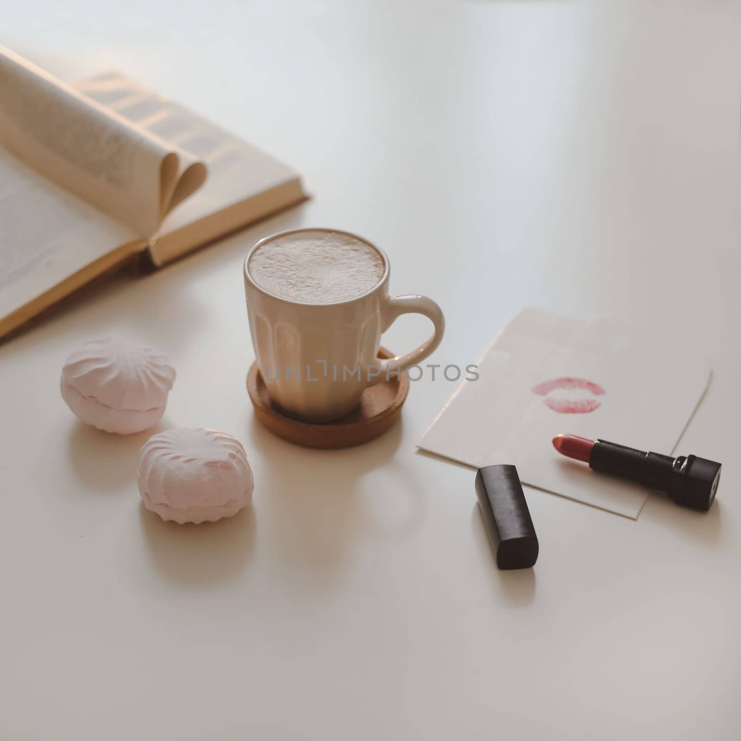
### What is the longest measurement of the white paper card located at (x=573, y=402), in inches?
6.3 inches

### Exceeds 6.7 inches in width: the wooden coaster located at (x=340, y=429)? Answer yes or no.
no

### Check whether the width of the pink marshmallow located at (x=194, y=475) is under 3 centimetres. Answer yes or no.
no

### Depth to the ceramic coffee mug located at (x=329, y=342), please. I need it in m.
0.649 metres

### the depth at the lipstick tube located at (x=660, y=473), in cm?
65.2 centimetres

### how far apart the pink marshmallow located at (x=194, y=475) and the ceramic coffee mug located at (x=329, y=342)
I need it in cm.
9.5 centimetres

